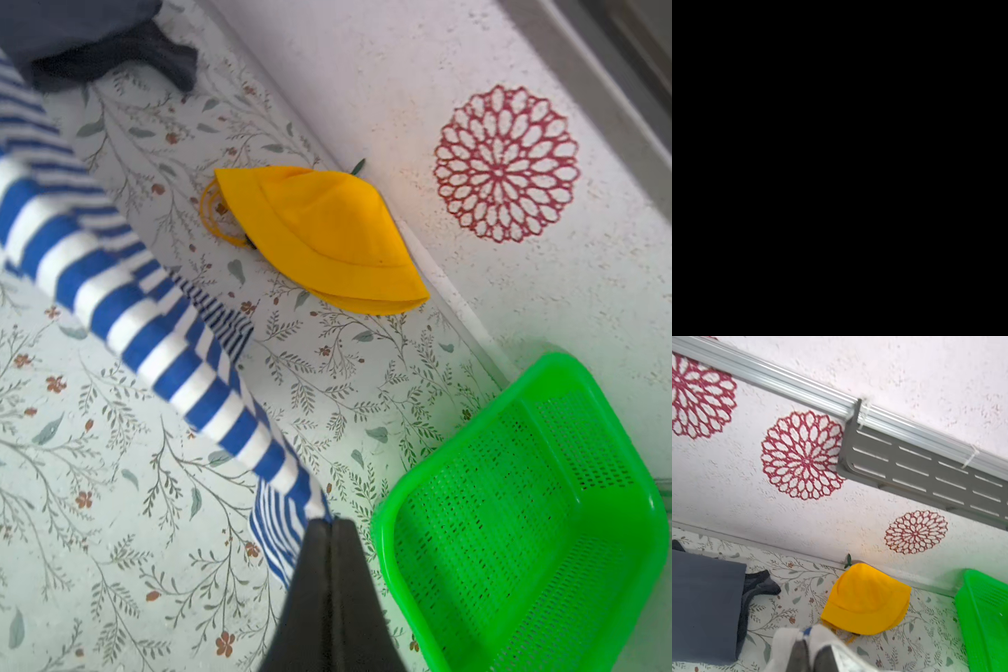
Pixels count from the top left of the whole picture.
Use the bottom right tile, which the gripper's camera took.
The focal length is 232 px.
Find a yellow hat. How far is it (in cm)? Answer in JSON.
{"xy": [863, 600], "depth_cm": 62.1}
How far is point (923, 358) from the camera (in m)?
0.39
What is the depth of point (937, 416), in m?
0.44
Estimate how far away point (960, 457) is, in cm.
45.7
